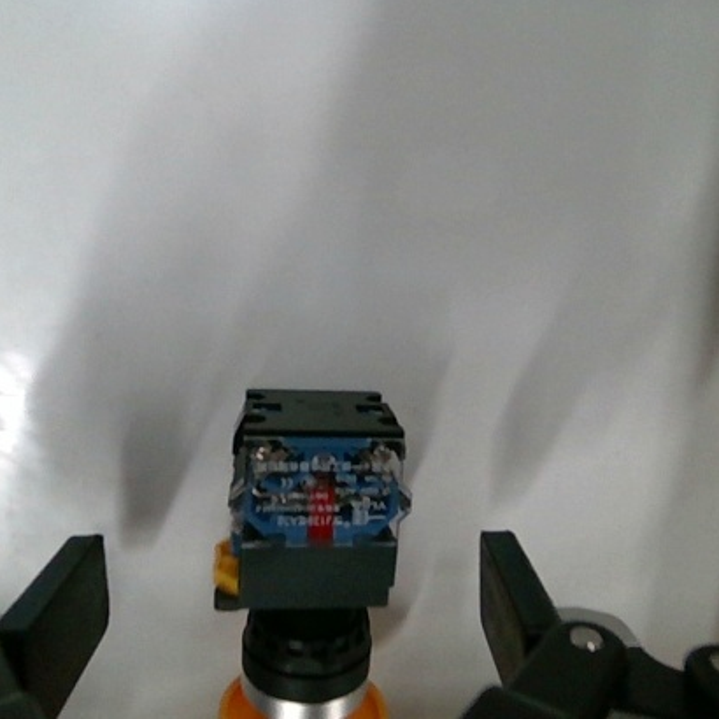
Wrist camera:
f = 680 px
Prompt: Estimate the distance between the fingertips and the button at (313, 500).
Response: 0.5 in

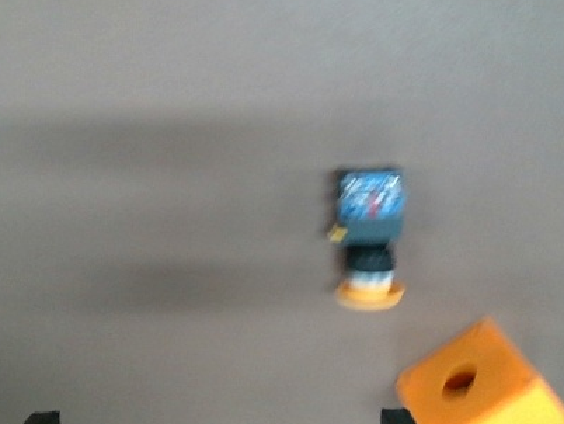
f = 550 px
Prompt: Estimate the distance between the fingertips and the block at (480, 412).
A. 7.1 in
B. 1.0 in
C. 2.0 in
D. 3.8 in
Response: A. 7.1 in

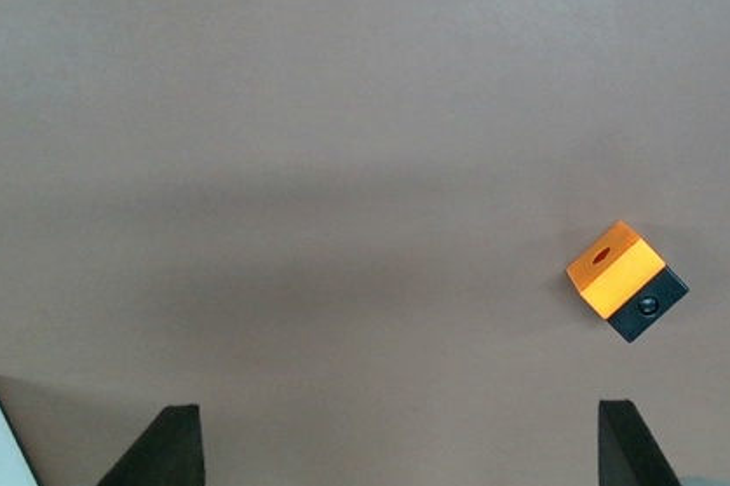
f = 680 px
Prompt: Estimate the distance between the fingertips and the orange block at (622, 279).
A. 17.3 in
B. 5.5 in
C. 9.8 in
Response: A. 17.3 in

